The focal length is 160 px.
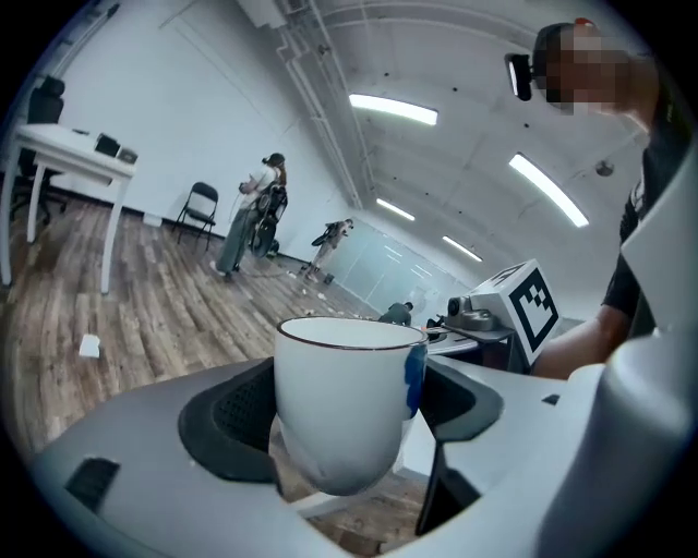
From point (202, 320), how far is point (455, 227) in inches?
235.90

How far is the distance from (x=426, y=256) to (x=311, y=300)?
165.72 inches

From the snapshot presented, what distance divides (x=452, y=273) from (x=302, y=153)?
548.8 centimetres

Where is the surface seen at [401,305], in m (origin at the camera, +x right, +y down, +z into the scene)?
(1.021, 0.578, 3.191)

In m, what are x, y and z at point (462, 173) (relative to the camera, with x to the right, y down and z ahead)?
(2.399, -2.219, 2.781)

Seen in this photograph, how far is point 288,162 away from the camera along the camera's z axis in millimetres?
2879

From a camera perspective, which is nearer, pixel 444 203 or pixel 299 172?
pixel 299 172

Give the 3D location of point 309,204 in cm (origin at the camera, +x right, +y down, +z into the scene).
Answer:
(-112.3, -195.8, 413.8)

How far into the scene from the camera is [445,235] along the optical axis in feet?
13.39

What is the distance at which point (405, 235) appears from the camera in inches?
215.91

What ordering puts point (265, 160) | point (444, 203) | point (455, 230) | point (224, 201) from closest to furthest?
point (265, 160)
point (224, 201)
point (444, 203)
point (455, 230)

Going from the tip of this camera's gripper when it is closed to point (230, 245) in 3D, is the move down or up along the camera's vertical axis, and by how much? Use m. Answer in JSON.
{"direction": "up", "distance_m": 0.411}

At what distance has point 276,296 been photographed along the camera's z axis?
6.999 feet

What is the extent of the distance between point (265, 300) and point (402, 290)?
14.570 feet

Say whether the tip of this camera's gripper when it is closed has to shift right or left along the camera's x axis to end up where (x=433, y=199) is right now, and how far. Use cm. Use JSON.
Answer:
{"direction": "right", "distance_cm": 244.5}

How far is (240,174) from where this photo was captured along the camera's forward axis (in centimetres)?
224.6

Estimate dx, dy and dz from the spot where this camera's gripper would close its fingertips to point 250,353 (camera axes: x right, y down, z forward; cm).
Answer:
(-75.3, 51.6, 93.3)

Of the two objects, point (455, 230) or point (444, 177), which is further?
point (455, 230)

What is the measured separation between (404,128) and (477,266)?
4.71 meters

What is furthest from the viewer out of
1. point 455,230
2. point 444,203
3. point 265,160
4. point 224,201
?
point 455,230

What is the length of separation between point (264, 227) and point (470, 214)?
15.807ft

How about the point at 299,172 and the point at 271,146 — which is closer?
the point at 271,146

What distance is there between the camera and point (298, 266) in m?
4.55

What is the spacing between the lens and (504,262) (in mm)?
4001

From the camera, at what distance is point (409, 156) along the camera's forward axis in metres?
3.32

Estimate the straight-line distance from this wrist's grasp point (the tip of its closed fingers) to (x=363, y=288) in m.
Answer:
5.55

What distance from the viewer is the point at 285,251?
14.546ft
